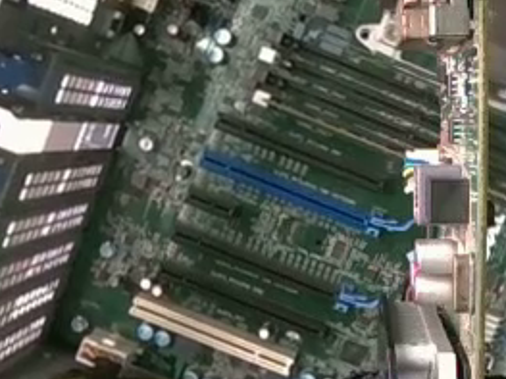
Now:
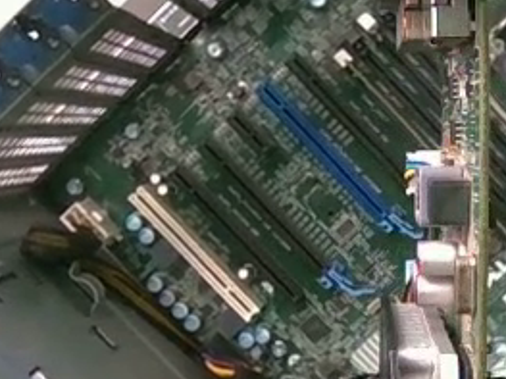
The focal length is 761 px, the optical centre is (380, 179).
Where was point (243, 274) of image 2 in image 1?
[264, 334]
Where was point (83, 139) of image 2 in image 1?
[67, 278]
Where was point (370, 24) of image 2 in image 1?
[271, 55]
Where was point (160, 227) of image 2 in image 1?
[171, 326]
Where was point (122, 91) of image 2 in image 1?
[78, 220]
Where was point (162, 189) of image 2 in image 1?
[156, 290]
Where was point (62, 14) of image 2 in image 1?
out of view
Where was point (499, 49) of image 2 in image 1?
hidden
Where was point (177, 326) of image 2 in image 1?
out of view
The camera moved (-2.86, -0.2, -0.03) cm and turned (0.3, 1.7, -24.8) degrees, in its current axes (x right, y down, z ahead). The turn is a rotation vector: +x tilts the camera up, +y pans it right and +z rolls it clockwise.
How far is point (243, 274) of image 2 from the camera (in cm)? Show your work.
In image 1: (264, 334)
Lens distortion: small
Corrected for the turn = (264, 334) rotated by (-0.3, -1.7, 24.8) degrees = (186, 271)
Parallax in x = 186 - 243 = -57 px
Pixels from centre = 186 - 380 = -194 px
Depth = (focal length * move right - pixels from centre * move ahead) / parallax = (761 * (-2.86) - (-194) * (-0.03)) / (-57) = (-2176.46 - 5.82) / (-57) = -2182.28 / (-57) = 38.3 cm
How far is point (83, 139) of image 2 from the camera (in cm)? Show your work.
In image 1: (67, 278)
Lens distortion: small
Corrected for the turn = (67, 278) rotated by (-0.3, -1.7, 24.8) degrees = (27, 136)
Parallax in x = 27 - 83 = -56 px
Pixels from centre = 27 - 380 = -353 px
Depth = (focal length * move right - pixels from centre * move ahead) / parallax = (761 * (-2.86) - (-353) * (-0.03)) / (-56) = (-2176.46 - 10.59) / (-56) = -2187.05 / (-56) = 39.1 cm
